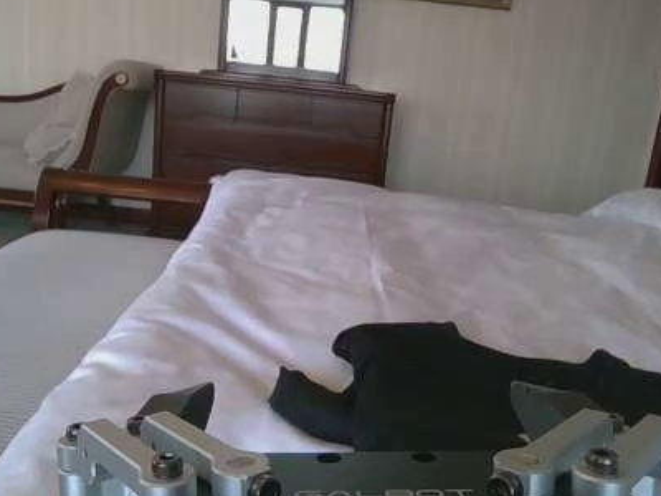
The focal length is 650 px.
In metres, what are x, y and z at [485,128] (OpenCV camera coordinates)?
(0.872, -0.676, 3.682)

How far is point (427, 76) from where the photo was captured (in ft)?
11.84

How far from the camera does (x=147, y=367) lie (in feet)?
1.85

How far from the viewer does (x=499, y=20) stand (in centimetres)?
354.9

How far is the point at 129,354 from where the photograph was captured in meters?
0.60

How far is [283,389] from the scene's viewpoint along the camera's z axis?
1.683 ft

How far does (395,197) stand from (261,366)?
1.04 m

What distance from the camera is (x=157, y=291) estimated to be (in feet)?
2.56

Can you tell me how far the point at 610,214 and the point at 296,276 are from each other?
128.4 cm

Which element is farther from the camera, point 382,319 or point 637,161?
point 637,161

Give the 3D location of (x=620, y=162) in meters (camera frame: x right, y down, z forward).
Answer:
(1.667, -0.489, 3.743)

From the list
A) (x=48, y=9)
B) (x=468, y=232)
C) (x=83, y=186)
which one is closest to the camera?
(x=468, y=232)

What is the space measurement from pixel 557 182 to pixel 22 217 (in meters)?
2.99

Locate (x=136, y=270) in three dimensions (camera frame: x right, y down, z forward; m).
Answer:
(-0.425, 0.049, 1.427)

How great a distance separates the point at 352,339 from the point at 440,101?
321.9cm

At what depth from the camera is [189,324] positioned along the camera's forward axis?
26.78 inches

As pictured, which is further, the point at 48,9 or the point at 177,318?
the point at 48,9

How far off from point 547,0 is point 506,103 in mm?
580

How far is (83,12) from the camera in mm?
3498

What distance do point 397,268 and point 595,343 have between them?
0.29 meters

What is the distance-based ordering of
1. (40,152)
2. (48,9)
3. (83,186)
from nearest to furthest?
(83,186) < (40,152) < (48,9)

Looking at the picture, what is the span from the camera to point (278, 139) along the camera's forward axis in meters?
3.19

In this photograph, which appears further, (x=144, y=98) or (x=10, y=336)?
(x=144, y=98)
